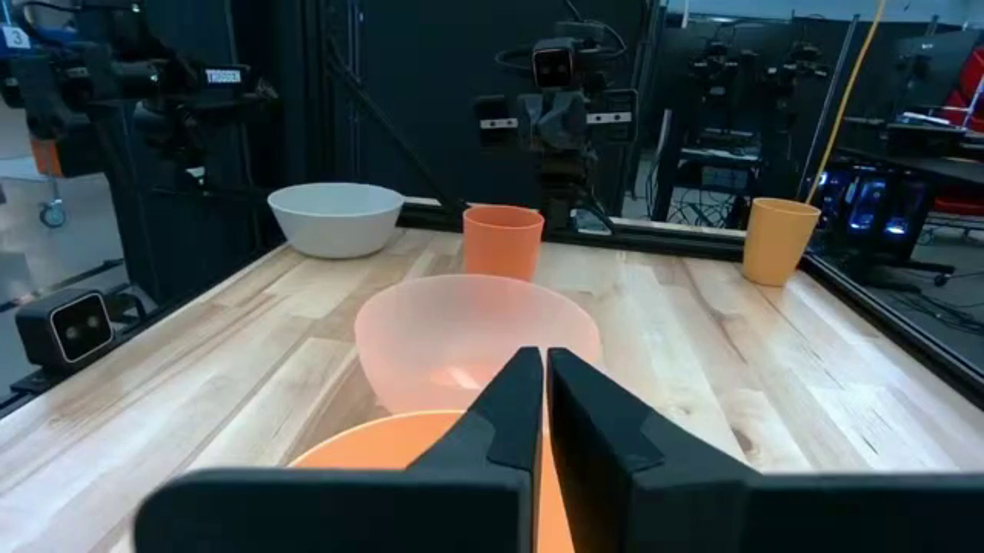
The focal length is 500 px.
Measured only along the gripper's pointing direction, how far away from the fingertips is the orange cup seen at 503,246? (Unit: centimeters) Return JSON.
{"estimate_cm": 35.5}
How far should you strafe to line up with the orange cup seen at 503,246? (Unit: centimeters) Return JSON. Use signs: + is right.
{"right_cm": -0.3}
